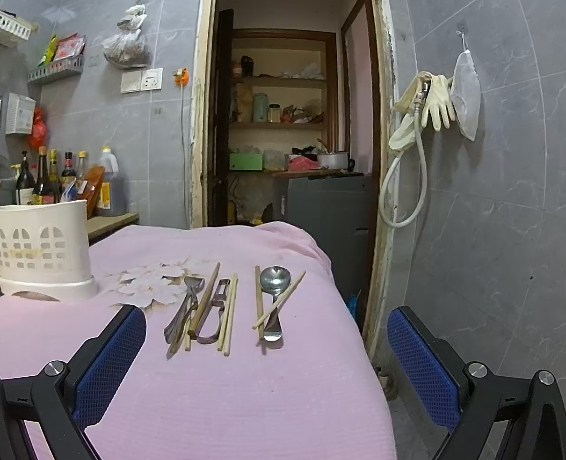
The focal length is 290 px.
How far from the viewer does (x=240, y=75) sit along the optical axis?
2.057 m

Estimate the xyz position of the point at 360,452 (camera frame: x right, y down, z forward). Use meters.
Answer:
(0.054, 0.146, 0.142)

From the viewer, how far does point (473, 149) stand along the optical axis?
675mm

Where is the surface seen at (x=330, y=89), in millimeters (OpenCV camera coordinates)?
(398, -1122, 2091)

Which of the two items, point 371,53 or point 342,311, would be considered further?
point 371,53

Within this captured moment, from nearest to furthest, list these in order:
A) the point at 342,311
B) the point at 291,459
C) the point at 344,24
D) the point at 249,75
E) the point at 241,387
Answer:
the point at 291,459 → the point at 241,387 → the point at 342,311 → the point at 344,24 → the point at 249,75

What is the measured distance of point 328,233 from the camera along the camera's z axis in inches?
56.35

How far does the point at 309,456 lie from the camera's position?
0.139 m

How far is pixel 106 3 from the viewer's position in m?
0.772

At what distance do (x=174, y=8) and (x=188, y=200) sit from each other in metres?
0.789

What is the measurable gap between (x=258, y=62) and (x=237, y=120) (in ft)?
1.837

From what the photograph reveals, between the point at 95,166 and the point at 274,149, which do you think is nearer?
the point at 95,166

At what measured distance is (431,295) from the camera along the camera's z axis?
906 millimetres

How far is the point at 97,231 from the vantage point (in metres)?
0.693

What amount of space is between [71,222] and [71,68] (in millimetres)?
950

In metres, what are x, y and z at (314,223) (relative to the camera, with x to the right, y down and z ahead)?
(0.153, -0.030, 1.409)

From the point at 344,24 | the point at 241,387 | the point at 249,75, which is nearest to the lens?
the point at 241,387

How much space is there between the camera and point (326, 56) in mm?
2040

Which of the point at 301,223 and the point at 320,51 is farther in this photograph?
the point at 320,51

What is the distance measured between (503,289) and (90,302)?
2.765ft

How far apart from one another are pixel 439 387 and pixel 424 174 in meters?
0.956

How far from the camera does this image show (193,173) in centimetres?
98.0

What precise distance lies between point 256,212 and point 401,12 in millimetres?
1809
